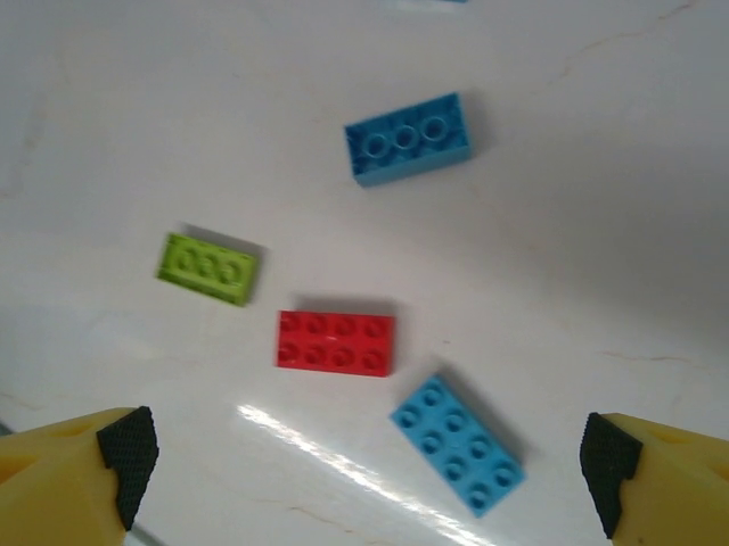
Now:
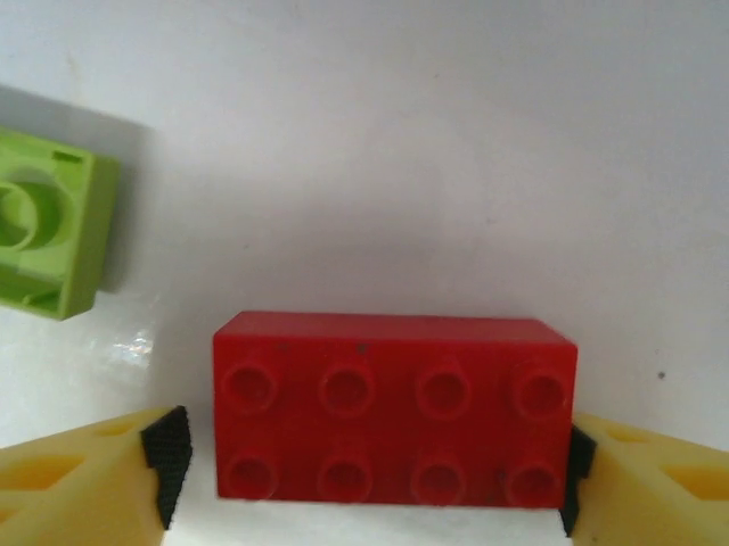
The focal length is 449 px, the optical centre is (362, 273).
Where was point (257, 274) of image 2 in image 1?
[299, 297]
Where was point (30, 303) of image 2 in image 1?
[229, 301]
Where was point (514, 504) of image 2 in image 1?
[366, 370]
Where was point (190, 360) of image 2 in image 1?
[275, 327]
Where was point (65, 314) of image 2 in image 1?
[238, 305]
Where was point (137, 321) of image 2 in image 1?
[259, 312]
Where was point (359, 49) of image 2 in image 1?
[336, 222]
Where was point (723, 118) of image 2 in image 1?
[462, 242]
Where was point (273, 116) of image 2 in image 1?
[308, 244]
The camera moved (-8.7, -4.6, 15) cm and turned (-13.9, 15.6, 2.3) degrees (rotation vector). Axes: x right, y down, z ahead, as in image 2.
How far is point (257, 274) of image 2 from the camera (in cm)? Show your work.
In image 1: (299, 297)
Lens distortion: small
Corrected for the turn = (299, 297) rotated by (13.9, -15.6, -2.3) degrees = (162, 189)
Shift in x = 162 − 257 = -95 px
Pixels from centre = 162 − 362 = -200 px
Depth = (focal length × move right − pixels from centre × move ahead) ÷ shift = (449 × (-8.7) − (-200) × 15) ÷ (-95) = (-3906.3 − (-3000)) ÷ (-95) = -906.3 ÷ (-95) = 9.5 cm
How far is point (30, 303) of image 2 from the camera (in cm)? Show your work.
In image 1: (229, 301)
Lens distortion: small
Corrected for the turn = (229, 301) rotated by (13.9, -15.6, -2.3) degrees = (76, 196)
Shift in y = 196 − 303 = -107 px
Pixels from centre = 196 − 273 = -77 px
Depth = (focal length × move down − pixels from centre × move ahead) ÷ shift = (449 × (-4.6) − (-77) × 15) ÷ (-107) = (-2065.4 − (-1155)) ÷ (-107) = -910.4 ÷ (-107) = 8.5 cm
